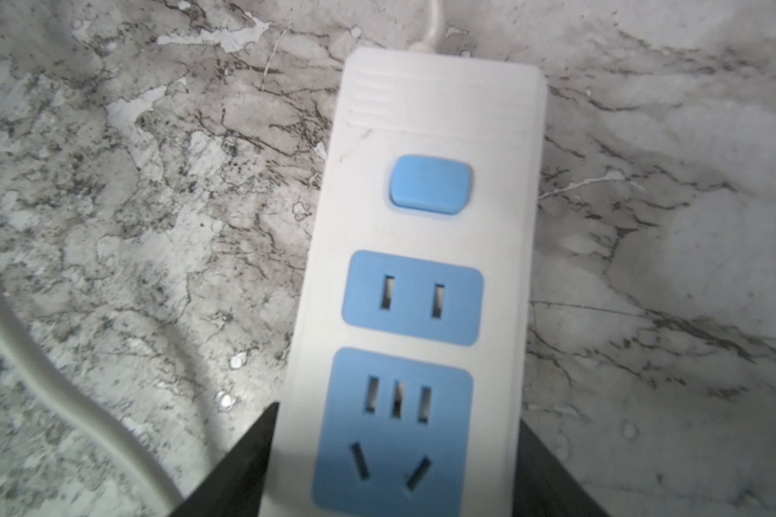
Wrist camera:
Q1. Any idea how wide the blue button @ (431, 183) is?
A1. Just about 0.013 meters.

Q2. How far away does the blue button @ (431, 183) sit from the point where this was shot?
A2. 0.073 meters.

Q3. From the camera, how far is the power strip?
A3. Roughly 0.065 meters.

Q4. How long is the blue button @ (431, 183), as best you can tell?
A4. Around 0.019 meters, longest side.

